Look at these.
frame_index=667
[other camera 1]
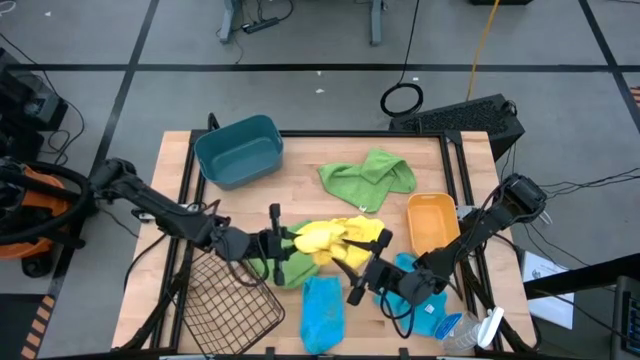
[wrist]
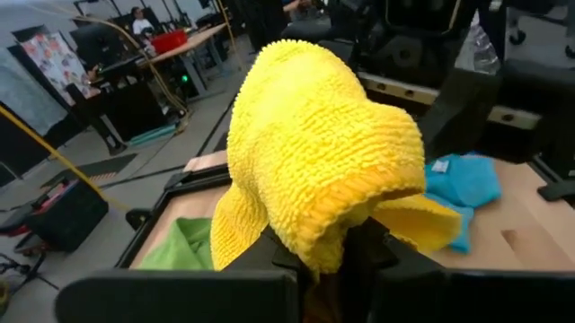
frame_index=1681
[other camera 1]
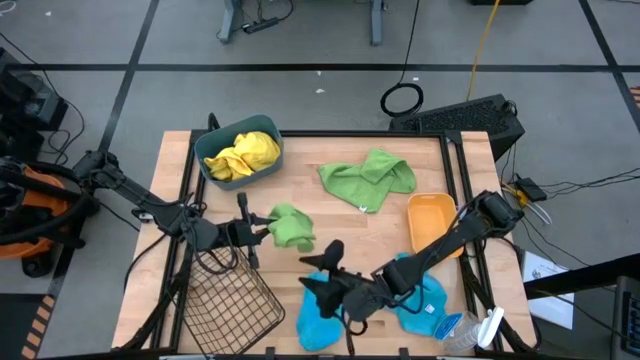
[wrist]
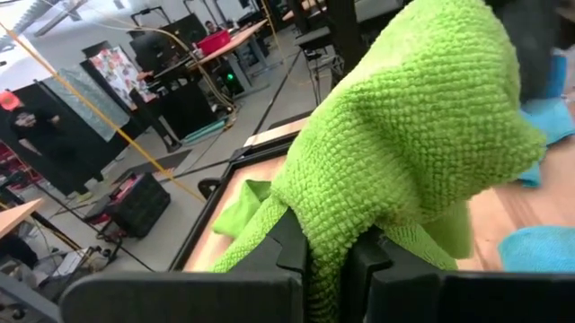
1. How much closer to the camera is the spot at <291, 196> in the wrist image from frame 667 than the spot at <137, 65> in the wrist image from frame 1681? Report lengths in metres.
4.09
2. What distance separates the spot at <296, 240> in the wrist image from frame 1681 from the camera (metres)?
0.07
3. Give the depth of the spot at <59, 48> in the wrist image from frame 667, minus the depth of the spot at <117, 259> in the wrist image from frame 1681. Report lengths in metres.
1.29
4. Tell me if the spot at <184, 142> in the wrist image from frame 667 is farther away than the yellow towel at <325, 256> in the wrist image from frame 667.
yes
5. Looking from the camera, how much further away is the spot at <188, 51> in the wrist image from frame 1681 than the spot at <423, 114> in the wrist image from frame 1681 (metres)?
4.24
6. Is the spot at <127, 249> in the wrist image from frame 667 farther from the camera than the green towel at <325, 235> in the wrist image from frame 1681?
yes
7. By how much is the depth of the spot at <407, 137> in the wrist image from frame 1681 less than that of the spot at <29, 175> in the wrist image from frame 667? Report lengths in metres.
3.87
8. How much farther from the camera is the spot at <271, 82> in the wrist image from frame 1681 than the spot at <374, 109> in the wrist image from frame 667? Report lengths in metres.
4.97
